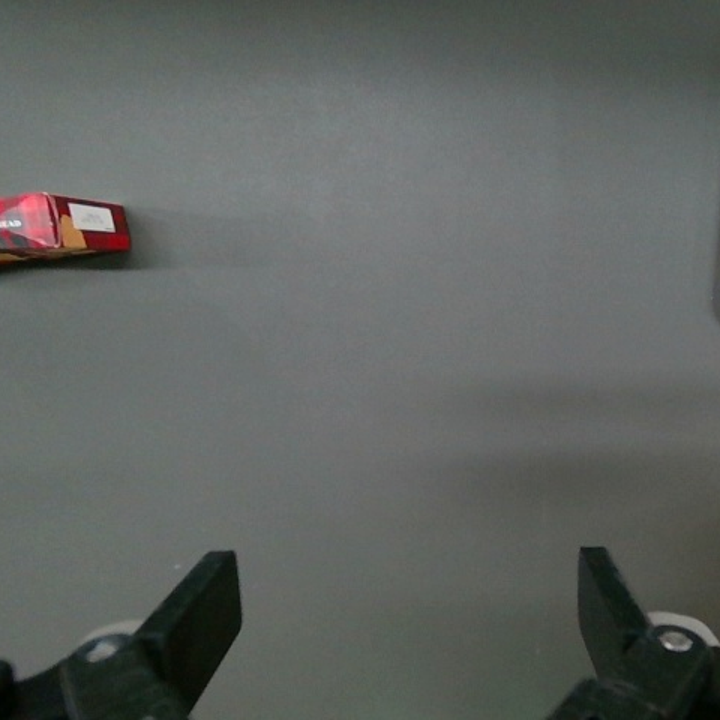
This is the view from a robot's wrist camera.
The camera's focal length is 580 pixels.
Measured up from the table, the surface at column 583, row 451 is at zero centimetres.
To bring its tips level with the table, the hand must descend thirty-nine centimetres.
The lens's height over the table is fifty-five centimetres.
